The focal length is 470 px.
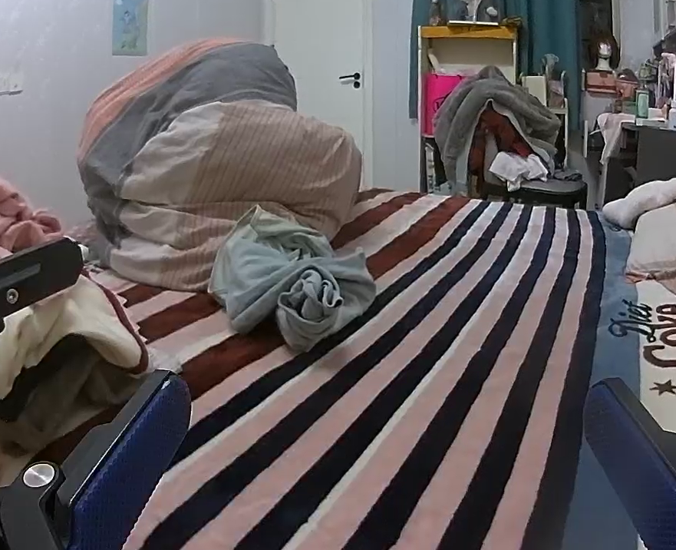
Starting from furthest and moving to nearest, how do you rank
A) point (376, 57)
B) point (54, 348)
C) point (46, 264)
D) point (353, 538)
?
point (376, 57) → point (54, 348) → point (353, 538) → point (46, 264)

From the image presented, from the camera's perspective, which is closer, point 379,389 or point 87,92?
point 379,389

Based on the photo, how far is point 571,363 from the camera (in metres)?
0.561

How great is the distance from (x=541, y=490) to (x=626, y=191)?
2386 millimetres

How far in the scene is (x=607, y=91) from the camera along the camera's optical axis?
2.492 meters

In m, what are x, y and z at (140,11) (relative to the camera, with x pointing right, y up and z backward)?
(-1.250, 1.568, -2.388)

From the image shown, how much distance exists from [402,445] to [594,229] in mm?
956

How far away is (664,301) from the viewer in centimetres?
69.0

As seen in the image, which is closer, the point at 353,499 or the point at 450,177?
the point at 353,499

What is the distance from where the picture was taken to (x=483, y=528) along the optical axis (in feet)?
1.093

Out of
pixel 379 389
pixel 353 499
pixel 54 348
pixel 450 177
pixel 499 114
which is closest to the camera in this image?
pixel 353 499

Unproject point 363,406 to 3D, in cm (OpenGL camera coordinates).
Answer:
(2.6, -14.6, -50.9)

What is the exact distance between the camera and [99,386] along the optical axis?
472 millimetres

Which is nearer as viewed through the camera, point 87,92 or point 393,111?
point 87,92

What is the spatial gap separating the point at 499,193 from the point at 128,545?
204.3 centimetres

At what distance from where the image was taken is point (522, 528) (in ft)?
1.054

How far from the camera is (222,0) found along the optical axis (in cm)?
298.1

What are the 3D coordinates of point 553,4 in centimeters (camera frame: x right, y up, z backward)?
(132.4, 168.6, -237.4)

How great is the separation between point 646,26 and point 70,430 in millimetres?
3349

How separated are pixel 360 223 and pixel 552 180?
123.8 centimetres

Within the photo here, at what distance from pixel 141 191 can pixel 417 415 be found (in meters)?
0.654

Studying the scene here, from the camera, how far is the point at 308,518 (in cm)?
35.7

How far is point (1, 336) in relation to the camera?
0.331 m
